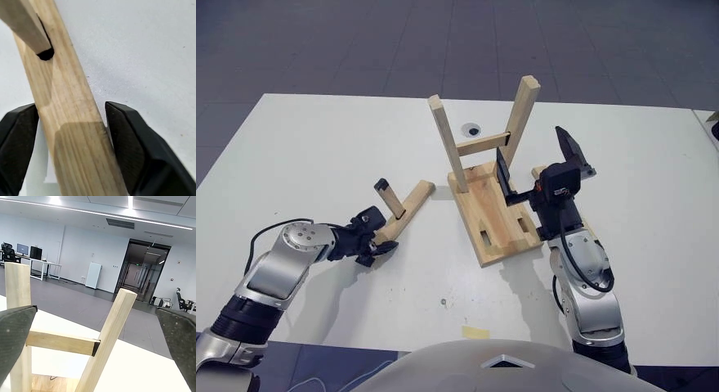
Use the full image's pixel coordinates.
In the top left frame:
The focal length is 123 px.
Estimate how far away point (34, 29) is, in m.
0.07
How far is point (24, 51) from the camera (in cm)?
9.6
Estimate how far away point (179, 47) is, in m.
0.11
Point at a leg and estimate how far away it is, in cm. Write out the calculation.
Position in the image: (67, 114)
Edge pixels: (37, 110), (92, 93)
Size in pixels = √((92 - 37)² + (110 - 93)²) = 58 px
Real size ≈ 4.1 cm
Depth = focal length · real size / size in pixels = 123 · 4.1 / 58 = 8.7 cm
